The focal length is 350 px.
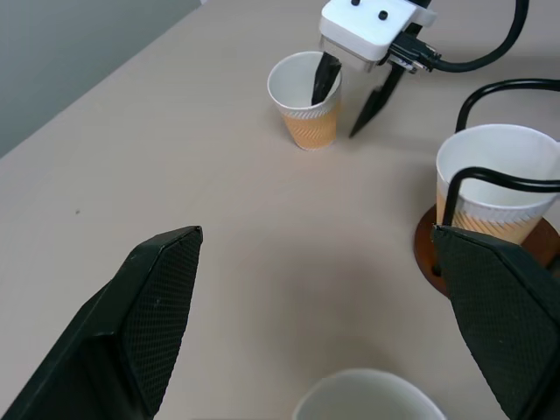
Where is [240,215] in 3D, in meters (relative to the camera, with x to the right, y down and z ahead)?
(-0.042, 0.004, 0.363)

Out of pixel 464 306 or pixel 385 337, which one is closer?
pixel 464 306

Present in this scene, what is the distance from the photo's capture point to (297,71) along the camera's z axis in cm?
36.8

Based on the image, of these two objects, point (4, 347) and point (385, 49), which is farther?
point (4, 347)

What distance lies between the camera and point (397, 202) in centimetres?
32.3

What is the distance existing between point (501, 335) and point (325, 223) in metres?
0.259

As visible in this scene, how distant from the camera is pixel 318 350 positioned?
26.0 centimetres

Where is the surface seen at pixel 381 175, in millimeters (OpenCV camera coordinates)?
(101, -36, 346)

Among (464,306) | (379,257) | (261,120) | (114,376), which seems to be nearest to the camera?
(114,376)

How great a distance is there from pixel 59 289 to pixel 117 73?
1.608 feet

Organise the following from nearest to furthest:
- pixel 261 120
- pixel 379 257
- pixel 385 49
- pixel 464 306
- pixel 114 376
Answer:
1. pixel 114 376
2. pixel 464 306
3. pixel 385 49
4. pixel 379 257
5. pixel 261 120

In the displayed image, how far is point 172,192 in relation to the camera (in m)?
0.415

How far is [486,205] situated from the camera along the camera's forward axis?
191 millimetres

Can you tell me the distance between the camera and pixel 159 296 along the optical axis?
0.236ft

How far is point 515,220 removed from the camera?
0.195 metres

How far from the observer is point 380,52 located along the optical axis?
0.209 metres

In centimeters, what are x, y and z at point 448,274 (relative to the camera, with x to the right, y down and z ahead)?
(4.7, 1.8, 9.6)

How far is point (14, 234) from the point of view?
0.452 meters

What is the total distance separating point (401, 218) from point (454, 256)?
228 mm

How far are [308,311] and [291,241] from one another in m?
0.072

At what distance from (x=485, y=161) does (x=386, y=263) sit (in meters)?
0.110

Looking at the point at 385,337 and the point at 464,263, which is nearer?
the point at 464,263

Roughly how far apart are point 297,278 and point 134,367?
0.244 metres
